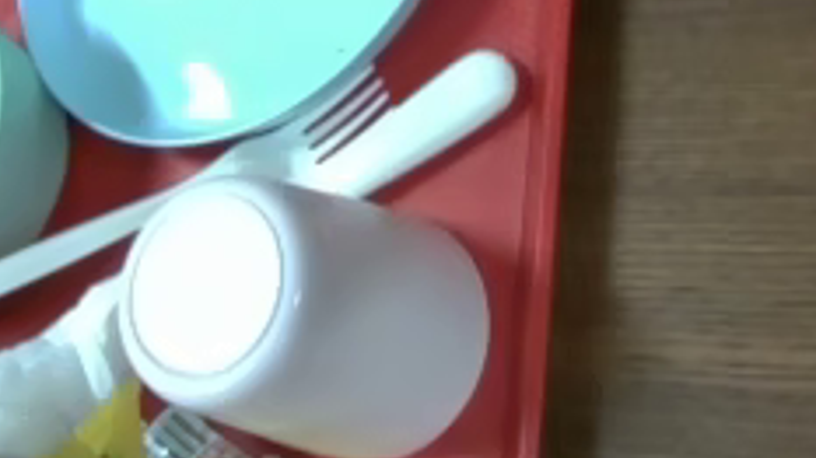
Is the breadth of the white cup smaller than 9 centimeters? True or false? true
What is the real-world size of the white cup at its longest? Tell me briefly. It's about 10.0 centimeters long.
